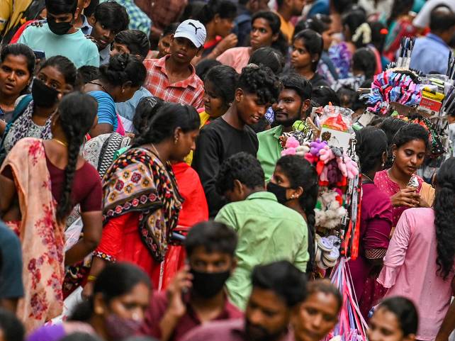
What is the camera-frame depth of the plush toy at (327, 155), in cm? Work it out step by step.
Edge pixels: (319, 158), (332, 149)
True size across the view ≈ 10.0 cm
Size in the image = sqrt((332 - 319)^2 + (158 - 149)^2) = 16 px
Focal length ≈ 2090 px
Depth = focal length * true size / size in the image = 2090 * 10.0 / 16 = 1306.2 cm
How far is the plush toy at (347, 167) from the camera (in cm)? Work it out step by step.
Edge pixels: (337, 158), (357, 175)
True size across the view ≈ 16.6 cm
Size in the image = sqrt((357 - 337)^2 + (175 - 158)^2) = 26 px
Depth = focal length * true size / size in the image = 2090 * 16.6 / 26 = 1334.4 cm
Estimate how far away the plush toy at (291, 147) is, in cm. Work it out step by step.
Edge pixels: (292, 136), (284, 155)
True size across the view ≈ 13.5 cm
Size in the image = sqrt((292 - 284)^2 + (155 - 136)^2) = 21 px
Depth = focal length * true size / size in the image = 2090 * 13.5 / 21 = 1343.6 cm
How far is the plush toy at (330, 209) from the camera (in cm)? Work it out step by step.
Edge pixels: (330, 189), (330, 229)
True size across the view ≈ 25.6 cm
Size in the image = 229 - 189 = 40 px
Depth = focal length * true size / size in the image = 2090 * 25.6 / 40 = 1337.6 cm
